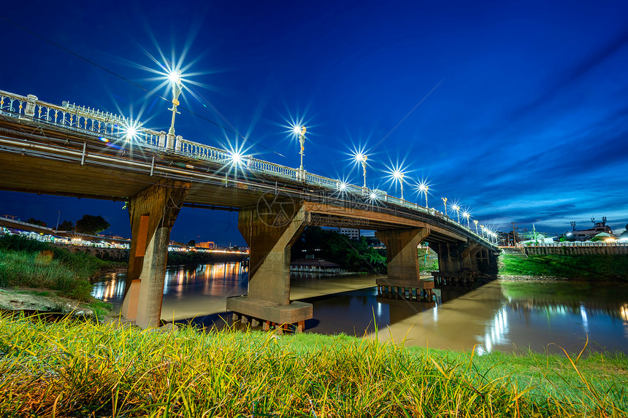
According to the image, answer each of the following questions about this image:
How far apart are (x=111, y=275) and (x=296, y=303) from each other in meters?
50.6

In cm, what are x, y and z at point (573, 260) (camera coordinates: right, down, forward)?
(4992, 997, 5031)

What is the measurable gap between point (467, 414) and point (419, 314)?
2537 cm

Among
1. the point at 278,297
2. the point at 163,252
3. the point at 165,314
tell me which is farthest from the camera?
the point at 165,314

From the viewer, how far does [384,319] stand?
23.2 m

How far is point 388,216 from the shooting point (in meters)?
26.1

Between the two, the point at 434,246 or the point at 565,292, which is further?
the point at 434,246

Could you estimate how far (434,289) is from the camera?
138 ft

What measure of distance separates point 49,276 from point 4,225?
150ft

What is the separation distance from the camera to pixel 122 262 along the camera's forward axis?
6384cm

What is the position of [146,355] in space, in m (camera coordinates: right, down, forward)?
(-2.16, 1.90, 3.38)

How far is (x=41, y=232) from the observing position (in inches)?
2254

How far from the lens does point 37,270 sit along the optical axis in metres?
17.3

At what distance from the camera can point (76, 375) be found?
2.68m

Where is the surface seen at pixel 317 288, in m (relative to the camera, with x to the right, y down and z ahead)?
(0.53, 12.88, 42.34)

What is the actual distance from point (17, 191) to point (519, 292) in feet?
177

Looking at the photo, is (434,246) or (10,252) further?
(434,246)

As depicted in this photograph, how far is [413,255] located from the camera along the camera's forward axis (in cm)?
3192

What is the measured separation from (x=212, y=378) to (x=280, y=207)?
1622 cm

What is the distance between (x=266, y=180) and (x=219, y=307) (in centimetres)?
1764

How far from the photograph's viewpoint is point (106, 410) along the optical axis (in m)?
2.45

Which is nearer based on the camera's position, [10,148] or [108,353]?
[108,353]

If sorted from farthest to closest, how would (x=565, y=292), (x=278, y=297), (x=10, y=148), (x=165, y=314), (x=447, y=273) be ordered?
(x=447, y=273) > (x=565, y=292) > (x=165, y=314) > (x=278, y=297) > (x=10, y=148)
